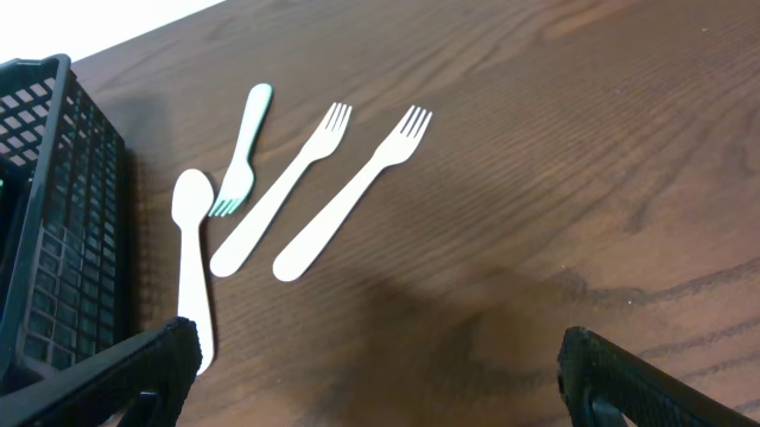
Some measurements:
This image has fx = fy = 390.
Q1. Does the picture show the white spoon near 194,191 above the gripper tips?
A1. Yes.

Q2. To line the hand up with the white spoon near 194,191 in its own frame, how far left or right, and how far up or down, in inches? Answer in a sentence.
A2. The in-plane displacement from the gripper axis to the white spoon near 194,191 amounts to 5.7 in to the left and 1.6 in down.

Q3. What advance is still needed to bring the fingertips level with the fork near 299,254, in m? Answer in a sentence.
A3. The fork near 299,254 lies ahead of the gripper tips, along the gripper axis, by 0.146 m.

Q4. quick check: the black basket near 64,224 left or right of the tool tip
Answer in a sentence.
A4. With the gripper as reference, the black basket near 64,224 sits to the left.

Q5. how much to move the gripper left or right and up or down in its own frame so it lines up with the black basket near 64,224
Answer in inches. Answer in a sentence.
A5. To center the black basket near 64,224 on the tool axis, the gripper moves 7.2 in to the left and 1.1 in down.

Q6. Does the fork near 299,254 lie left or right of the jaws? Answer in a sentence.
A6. Compared with the jaws, the fork near 299,254 is off to the left.

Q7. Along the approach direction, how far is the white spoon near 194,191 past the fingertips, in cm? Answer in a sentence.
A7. Along the gripper's pointing direction, the white spoon near 194,191 lies ahead of the fingertips by 21.0 cm.

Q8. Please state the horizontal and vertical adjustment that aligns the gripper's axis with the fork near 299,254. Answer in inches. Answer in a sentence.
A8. The in-plane displacement from the gripper axis to the fork near 299,254 amounts to 2.0 in to the left and 2.3 in down.

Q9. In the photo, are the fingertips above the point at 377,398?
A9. Yes.

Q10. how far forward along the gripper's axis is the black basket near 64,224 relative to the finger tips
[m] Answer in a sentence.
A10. The forward distance from the fingertips along the approach axis to the black basket near 64,224 is 0.127 m.

